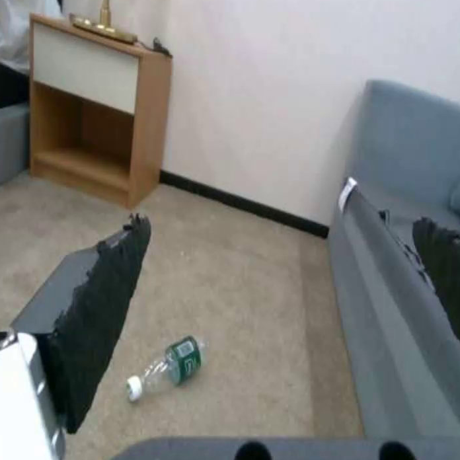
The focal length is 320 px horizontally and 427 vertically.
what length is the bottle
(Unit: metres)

Roughly 0.214 m.

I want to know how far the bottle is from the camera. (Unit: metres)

Roughly 0.662 m.

